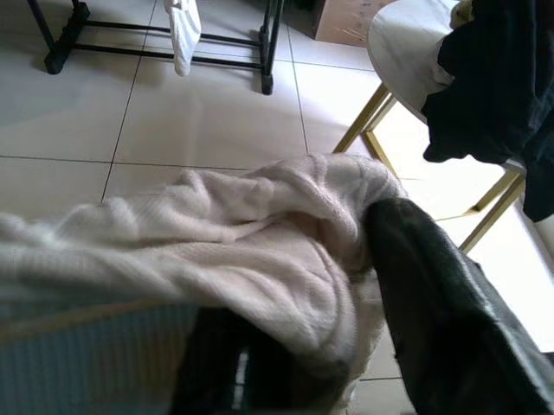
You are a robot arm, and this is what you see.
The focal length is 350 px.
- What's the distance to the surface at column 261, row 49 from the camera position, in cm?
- 124.0 centimeters.
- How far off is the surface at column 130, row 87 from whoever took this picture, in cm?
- 106.8 centimeters.
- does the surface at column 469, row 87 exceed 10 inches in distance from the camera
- Yes.
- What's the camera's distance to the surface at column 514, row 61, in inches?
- 19.6 inches.
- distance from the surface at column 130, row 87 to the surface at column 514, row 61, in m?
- 0.987 meters.
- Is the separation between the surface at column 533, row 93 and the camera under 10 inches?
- No.
